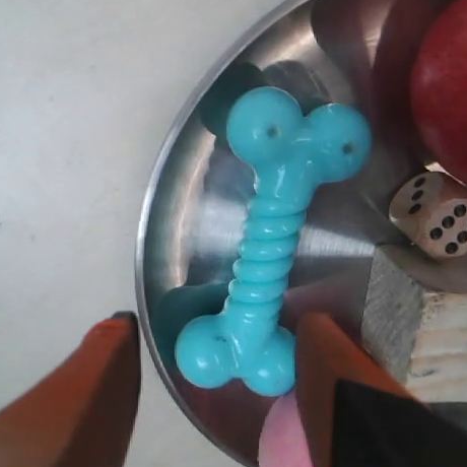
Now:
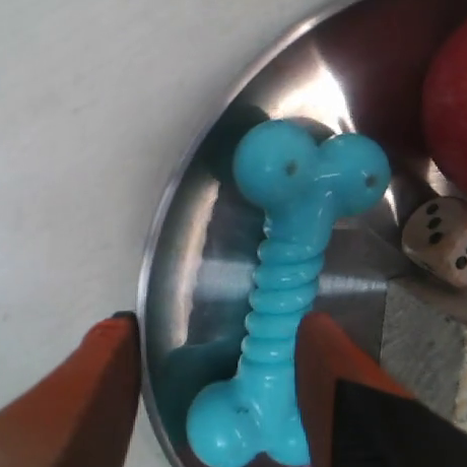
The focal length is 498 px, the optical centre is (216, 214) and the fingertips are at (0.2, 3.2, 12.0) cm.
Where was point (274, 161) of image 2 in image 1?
[259, 124]
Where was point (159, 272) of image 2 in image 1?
[158, 215]
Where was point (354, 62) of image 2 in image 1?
[347, 36]
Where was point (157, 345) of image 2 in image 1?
[155, 282]
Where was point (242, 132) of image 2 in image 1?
[239, 96]
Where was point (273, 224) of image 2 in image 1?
[260, 181]
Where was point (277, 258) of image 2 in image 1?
[262, 211]
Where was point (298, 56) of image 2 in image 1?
[294, 27]
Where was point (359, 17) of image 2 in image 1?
out of view
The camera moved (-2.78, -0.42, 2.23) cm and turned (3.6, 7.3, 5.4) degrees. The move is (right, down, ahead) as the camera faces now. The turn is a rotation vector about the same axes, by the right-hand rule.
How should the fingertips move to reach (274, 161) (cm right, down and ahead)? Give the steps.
Match in image 1: (259, 124)
Lens distortion: small
Without the rotation = (259, 124) rotated by (-3.6, -7.3, -5.4) degrees = (188, 156)
Parallax in x = 188 - 274 = -86 px
Pixels from centre = 188 - 216 = -28 px
Depth = (focal length × move right - pixels from centre × move ahead) / parallax = (498 × (-2.78) - (-28) × 2.23) / (-86) = (-1384.44 - (-62.44)) / (-86) = -1322 / (-86) = 15.4 cm
Right of the camera = (x - centre x) × depth / focal length = (274 - 216) × 15.4 / 498 = 1.8 cm
Down from the camera = (y - centre y) × depth / focal length = (161 - 214) × 15.4 / 498 = -1.6 cm
From the fingertips = (right, down, depth) - fingertips = (1.8, -1.6, 15.4) - (0.2, 3.2, 12.0) = (1.6, -4.8, 3.4) cm
Would closing now pinch that exact spot? no
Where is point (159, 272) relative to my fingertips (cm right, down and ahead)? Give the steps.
Match in image 1: (158, 215)
Lens distortion: small
Without the rotation = (158, 215) rotated by (-3.6, -7.3, -5.4) degrees = (94, 255)
Parallax in x = 94 - 159 = -65 px
Pixels from centre = 94 - 216 = -122 px
Depth = (focal length × move right - pixels from centre × move ahead) / parallax = (498 × (-2.78) - (-122) × 2.23) / (-65) = (-1384.44 - (-272.06)) / (-65) = -1112.38 / (-65) = 17.1 cm
Right of the camera = (x - centre x) × depth / focal length = (159 - 216) × 17.1 / 498 = -2.0 cm
Down from the camera = (y - centre y) × depth / focal length = (272 - 214) × 17.1 / 498 = 2.0 cm
From the fingertips = (right, down, depth) - fingertips = (-2.0, 2.0, 17.1) - (0.2, 3.2, 12.0) = (-2.2, -1.2, 5.1) cm
Would closing now pinch that exact spot? no
